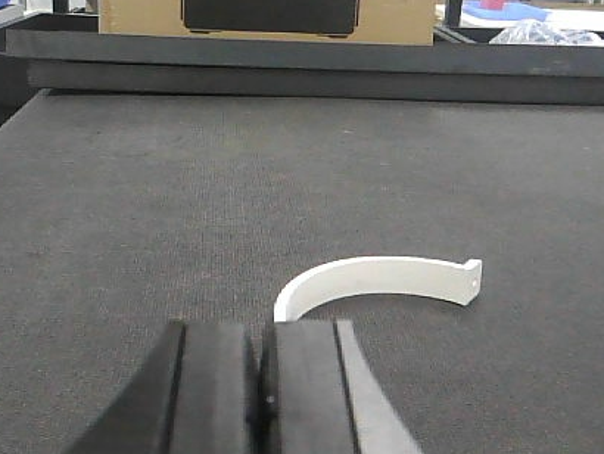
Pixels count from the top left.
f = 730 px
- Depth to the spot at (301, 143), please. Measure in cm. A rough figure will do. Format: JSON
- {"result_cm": 79}
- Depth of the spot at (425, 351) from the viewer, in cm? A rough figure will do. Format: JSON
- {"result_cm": 43}
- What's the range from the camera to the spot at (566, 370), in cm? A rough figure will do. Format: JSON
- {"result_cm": 43}
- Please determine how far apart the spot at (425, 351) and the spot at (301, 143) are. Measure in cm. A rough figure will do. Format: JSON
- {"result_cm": 40}
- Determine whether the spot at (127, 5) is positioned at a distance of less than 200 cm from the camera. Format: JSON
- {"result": true}
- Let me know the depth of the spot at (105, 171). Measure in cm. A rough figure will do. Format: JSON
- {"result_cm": 68}
